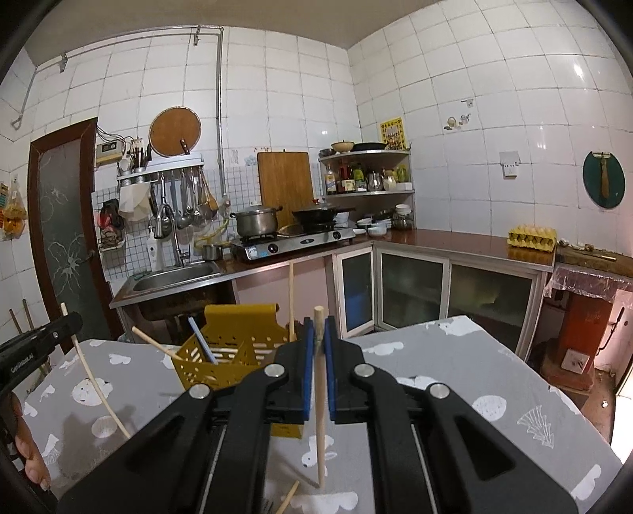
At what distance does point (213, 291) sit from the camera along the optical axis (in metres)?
1.123

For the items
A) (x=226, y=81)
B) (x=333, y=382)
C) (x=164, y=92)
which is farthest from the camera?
(x=226, y=81)

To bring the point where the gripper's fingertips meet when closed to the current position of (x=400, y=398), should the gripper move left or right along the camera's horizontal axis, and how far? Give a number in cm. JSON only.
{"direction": "right", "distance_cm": 2.4}

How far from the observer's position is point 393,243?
55.50 inches

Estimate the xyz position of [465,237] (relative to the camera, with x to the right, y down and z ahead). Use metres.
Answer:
(0.969, -0.148, 1.384)

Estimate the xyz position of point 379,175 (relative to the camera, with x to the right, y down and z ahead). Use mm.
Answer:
(483, -656, 1779)

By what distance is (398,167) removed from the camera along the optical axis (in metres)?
1.811

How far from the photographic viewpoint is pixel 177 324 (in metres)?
1.379

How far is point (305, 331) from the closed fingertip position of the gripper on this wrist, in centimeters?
2.3

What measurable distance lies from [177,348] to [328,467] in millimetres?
430

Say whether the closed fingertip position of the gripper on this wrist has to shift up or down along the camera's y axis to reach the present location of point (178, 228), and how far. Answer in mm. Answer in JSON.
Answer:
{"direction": "up", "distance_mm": 227}

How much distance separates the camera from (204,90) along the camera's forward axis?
1.302 metres

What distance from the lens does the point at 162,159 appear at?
123.1cm

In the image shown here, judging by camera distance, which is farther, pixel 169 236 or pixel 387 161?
pixel 387 161

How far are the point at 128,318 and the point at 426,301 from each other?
1573 mm

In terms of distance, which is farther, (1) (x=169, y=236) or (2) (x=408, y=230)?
(2) (x=408, y=230)

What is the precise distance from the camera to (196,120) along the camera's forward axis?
1.308 metres

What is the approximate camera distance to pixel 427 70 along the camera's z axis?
132.9cm

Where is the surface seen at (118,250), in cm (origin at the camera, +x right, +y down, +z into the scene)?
(-127.8, -6.1, 118.0)

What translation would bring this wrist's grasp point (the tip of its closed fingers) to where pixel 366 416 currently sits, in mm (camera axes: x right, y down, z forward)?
(15, 15, -63)

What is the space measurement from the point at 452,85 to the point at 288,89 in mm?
1299

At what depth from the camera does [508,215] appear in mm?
1200

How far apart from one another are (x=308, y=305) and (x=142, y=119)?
1668mm

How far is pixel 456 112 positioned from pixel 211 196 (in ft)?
5.898

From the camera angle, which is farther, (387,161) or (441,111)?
(387,161)

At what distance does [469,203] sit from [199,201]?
1.815 meters

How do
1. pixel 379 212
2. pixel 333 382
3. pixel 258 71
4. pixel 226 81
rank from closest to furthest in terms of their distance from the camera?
pixel 333 382, pixel 226 81, pixel 258 71, pixel 379 212
